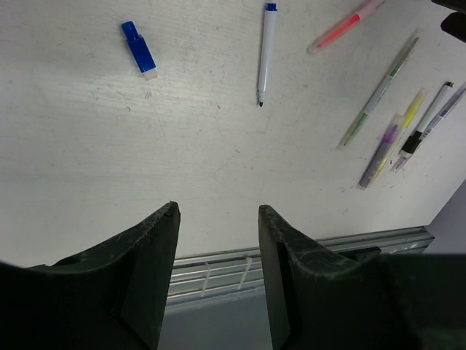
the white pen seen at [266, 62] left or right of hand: right
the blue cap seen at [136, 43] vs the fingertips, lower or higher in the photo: higher
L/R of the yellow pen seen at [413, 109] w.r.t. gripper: right
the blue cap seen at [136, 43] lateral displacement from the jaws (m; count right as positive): -0.060
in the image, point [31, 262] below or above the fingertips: below
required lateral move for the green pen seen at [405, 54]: right
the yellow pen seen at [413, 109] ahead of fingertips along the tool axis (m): 0.234
